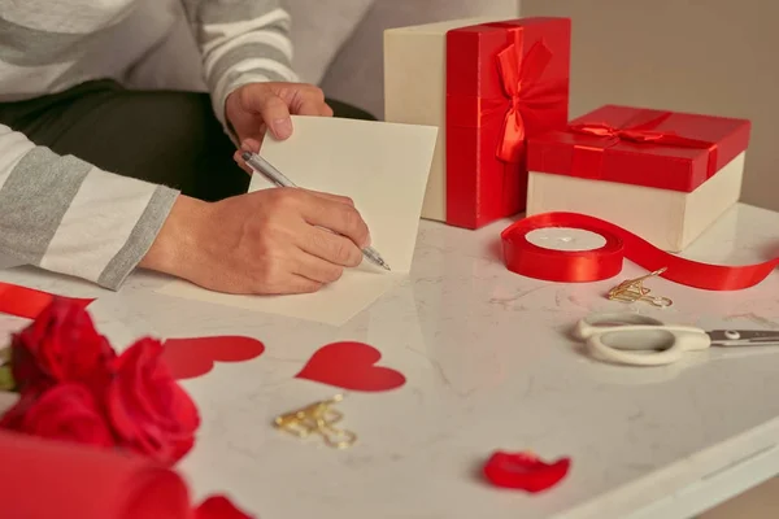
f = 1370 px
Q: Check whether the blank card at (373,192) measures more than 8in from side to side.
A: no
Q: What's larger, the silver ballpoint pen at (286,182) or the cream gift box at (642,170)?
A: cream gift box
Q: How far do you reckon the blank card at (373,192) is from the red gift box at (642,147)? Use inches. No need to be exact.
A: 8
